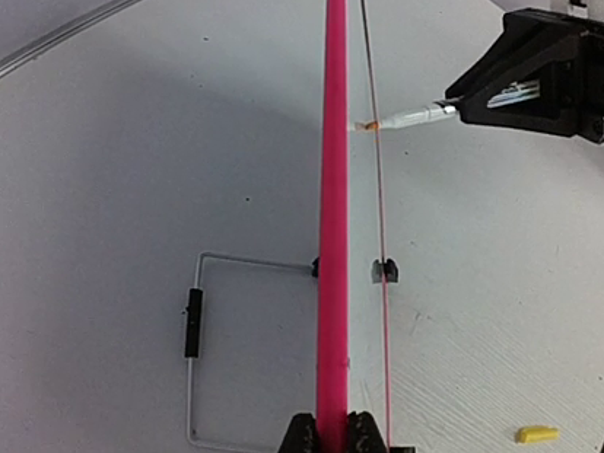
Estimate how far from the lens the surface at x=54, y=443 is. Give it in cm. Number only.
31.1
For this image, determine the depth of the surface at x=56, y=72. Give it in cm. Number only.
45.1
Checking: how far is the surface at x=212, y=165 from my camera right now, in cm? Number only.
45.1
